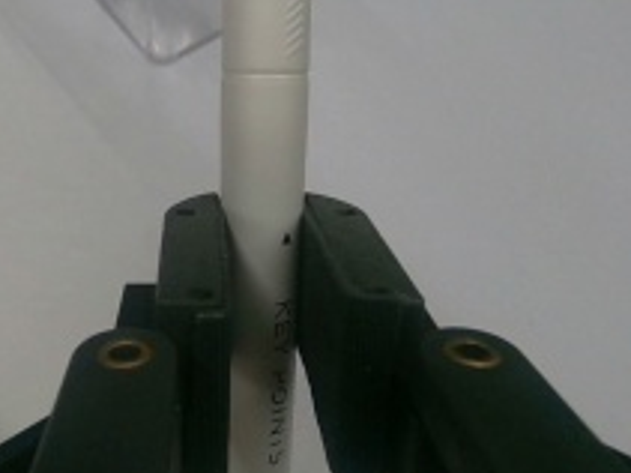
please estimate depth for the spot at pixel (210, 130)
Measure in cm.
27.0 centimeters
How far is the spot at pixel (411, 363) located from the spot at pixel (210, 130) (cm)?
21.6 centimeters
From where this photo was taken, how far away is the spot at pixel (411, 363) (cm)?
6.9 centimeters
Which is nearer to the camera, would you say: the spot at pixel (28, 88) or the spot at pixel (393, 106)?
The spot at pixel (28, 88)
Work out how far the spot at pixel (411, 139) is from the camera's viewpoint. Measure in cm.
29.4 centimeters
